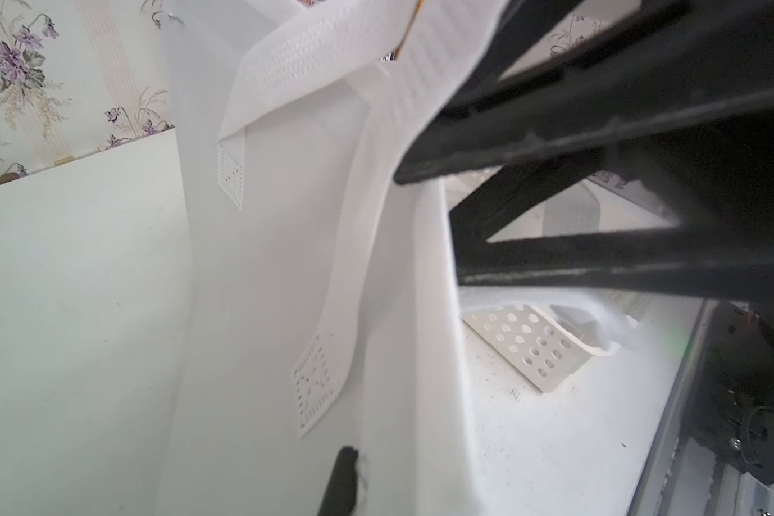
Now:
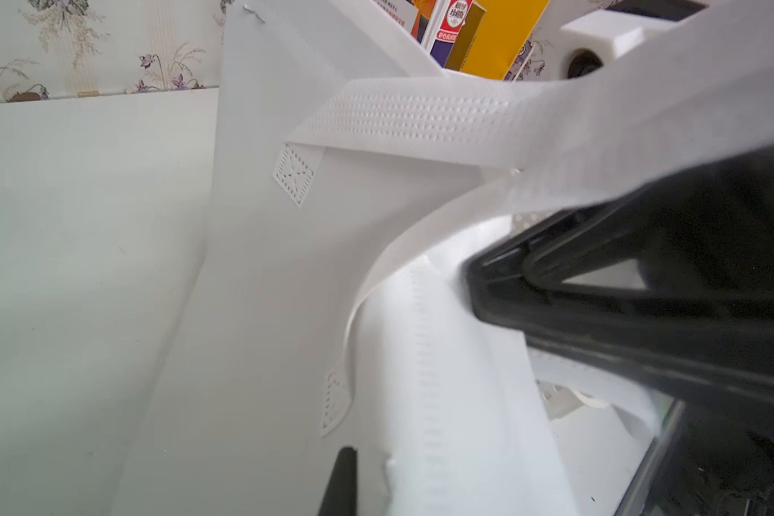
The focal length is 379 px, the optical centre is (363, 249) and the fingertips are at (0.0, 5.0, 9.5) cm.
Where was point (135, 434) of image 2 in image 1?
[160, 479]
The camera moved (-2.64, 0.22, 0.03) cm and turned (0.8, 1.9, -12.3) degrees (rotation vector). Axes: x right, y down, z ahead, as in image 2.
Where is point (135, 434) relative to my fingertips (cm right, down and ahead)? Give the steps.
Match in image 1: (160, 479)
Lens distortion: small, but non-square pixels can throw off triangulation
Estimated depth ≈ 27.4 cm
Right of the camera ≈ -16.5 cm
Down from the camera ≈ 12.5 cm
Offset = (right, down, depth) − fingertips = (-16.5, 12.5, 27.4) − (0.0, 5.0, 9.5) = (-16.5, 7.5, 17.9) cm
Would the fingertips close on that exact spot? no
